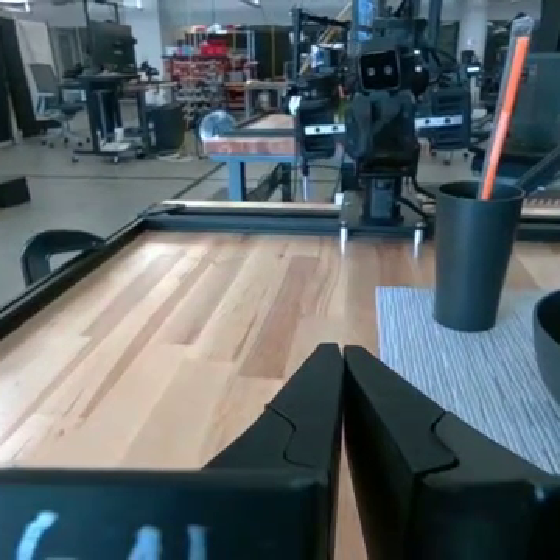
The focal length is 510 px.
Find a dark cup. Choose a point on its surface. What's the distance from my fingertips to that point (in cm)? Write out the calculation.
Where the fingertips would meet: pixel (350, 372), depth ≈ 11.0 cm
Dark cup: pixel (475, 223), depth ≈ 43.3 cm
Forward = object depth − fingertip depth = 43.3 − 11.0 = 32.3 cm
Right of the fingertips ≈ 13.7 cm
Down from the fingertips ≈ -7.2 cm
Total distance = √(forward² + right² + down²) = √(32.3² + 13.7² + (-7.2)²) = 35.8 cm
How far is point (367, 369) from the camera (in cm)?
9.2
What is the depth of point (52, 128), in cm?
550.2
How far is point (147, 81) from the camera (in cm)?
497.1
